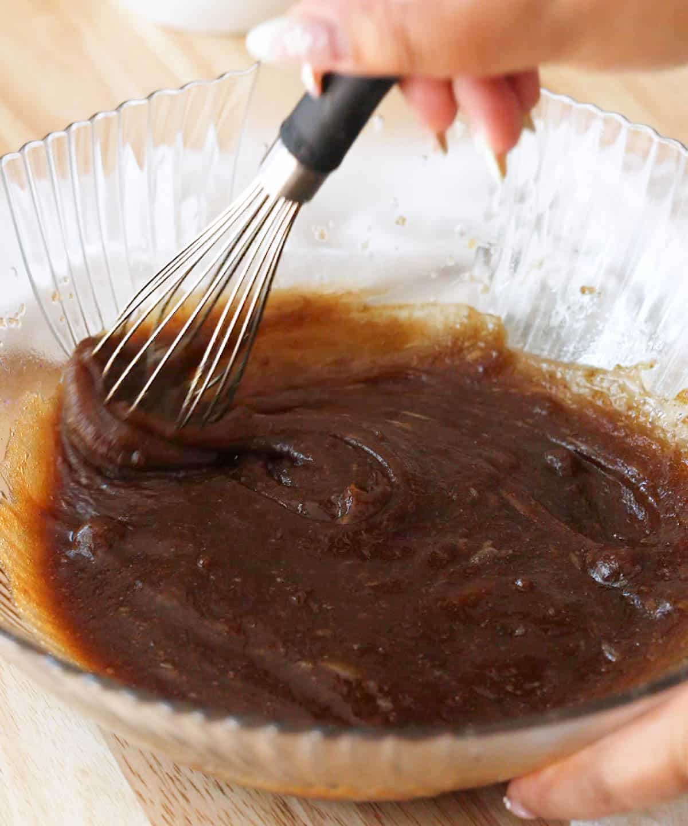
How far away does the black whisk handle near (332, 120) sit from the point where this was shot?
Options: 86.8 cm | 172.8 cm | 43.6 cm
43.6 cm
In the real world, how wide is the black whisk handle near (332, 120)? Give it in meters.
0.019 m
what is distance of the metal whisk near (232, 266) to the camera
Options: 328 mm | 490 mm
490 mm
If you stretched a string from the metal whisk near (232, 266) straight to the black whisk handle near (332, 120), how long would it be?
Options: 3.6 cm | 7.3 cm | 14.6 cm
7.3 cm
